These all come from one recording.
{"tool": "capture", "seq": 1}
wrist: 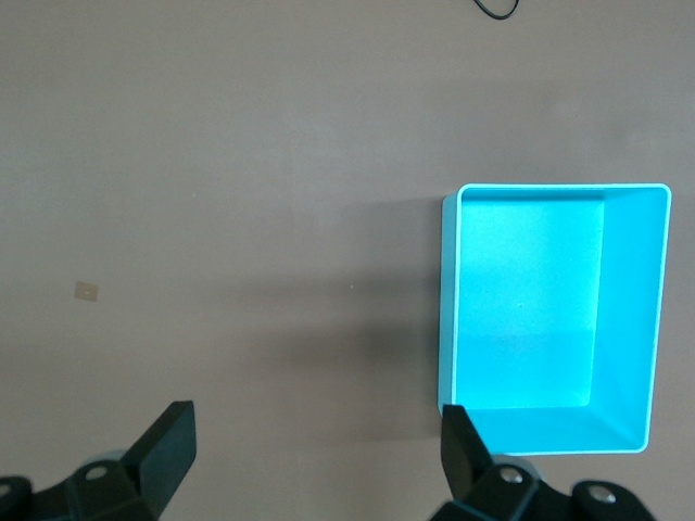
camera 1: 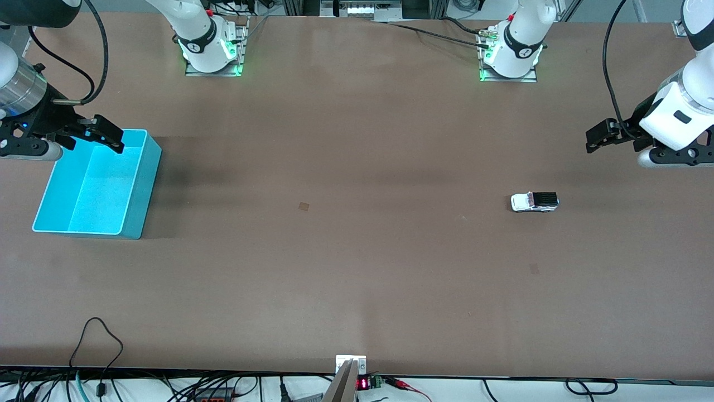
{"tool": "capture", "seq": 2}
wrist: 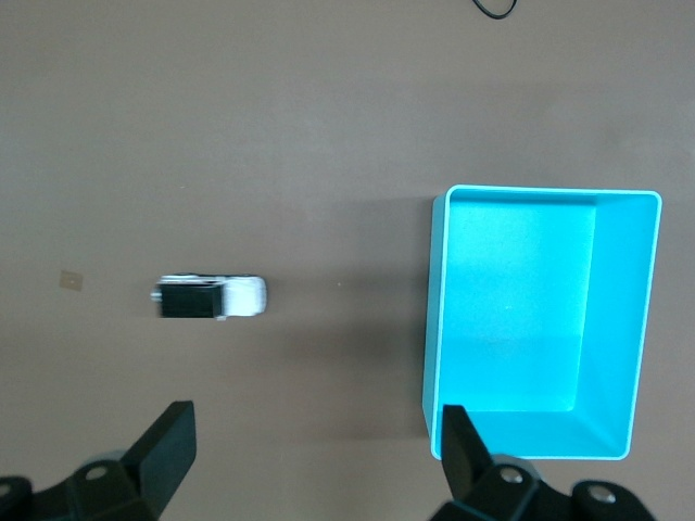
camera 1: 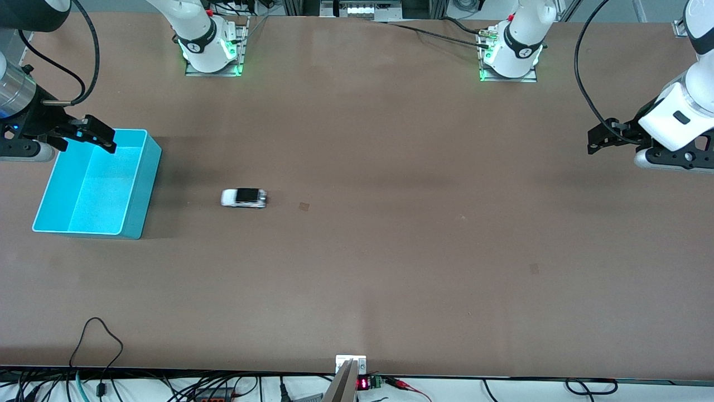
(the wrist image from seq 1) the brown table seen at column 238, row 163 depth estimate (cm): 54
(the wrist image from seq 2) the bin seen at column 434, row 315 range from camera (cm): 50
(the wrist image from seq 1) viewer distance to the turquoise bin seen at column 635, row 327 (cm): 51
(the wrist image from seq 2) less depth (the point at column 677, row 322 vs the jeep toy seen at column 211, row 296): jeep toy seen at column 211, row 296
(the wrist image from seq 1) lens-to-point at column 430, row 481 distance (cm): 61
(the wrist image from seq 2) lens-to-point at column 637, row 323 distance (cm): 48
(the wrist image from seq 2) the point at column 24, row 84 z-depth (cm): 52
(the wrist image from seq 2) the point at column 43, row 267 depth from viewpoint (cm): 55
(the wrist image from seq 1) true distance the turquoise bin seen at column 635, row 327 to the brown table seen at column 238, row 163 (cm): 54
